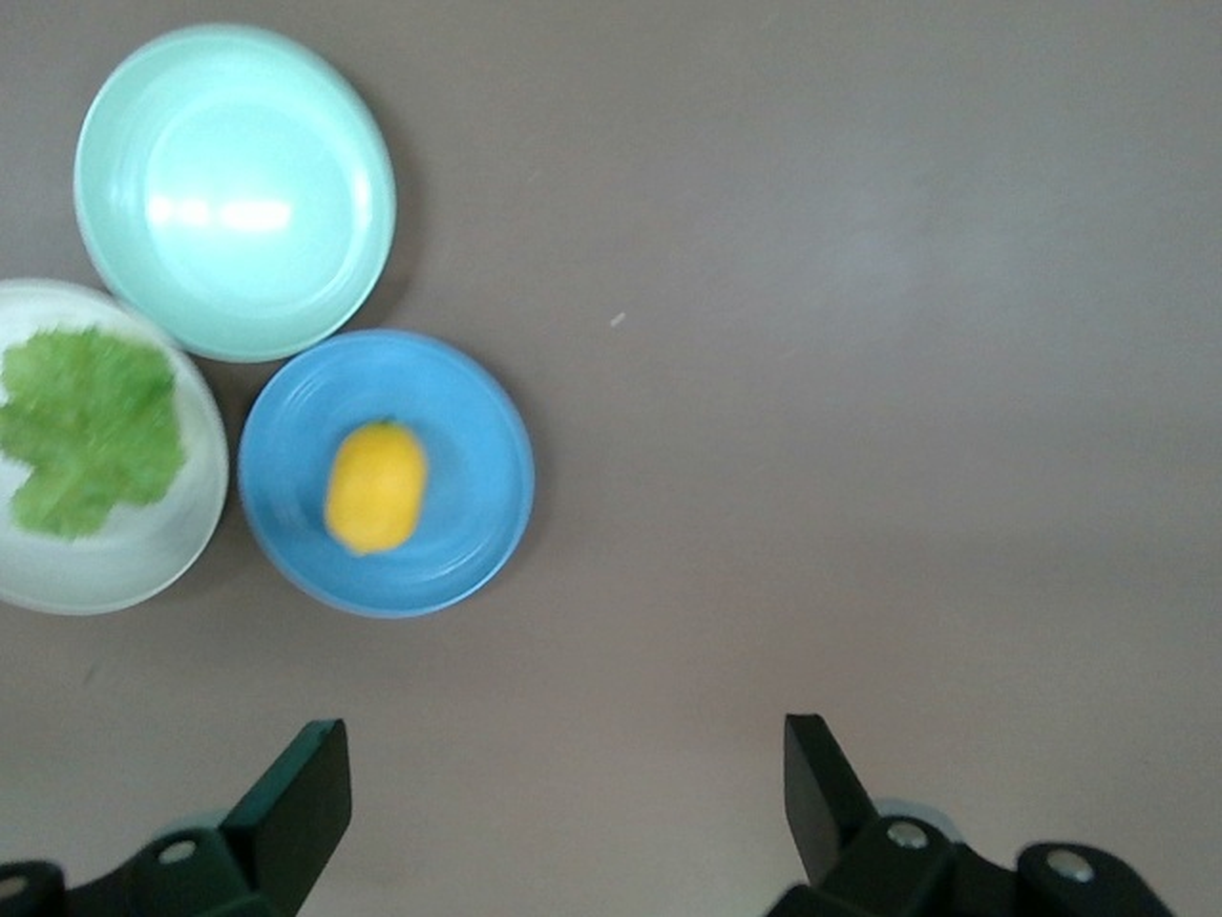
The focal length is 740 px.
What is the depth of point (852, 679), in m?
0.556
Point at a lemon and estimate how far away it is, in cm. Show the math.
Pixel: (377, 488)
Opposite edges: (365, 552), (388, 423)
Apparent span = sqrt((388 - 365)^2 + (552 - 423)^2) = 131 px
Physical span ≈ 8.4 cm
Depth = focal length * physical span / apparent span = 740 * 8.4 / 131 = 47.5 cm
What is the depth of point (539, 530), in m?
0.531
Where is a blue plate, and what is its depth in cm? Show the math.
Pixel: (468, 409)
Opposite edges: (239, 474), (535, 474)
Apparent span = 535 - 239 = 296 px
Physical span ≈ 19.9 cm
Depth = focal length * physical span / apparent span = 740 * 19.9 / 296 = 49.7 cm
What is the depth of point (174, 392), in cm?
48.8
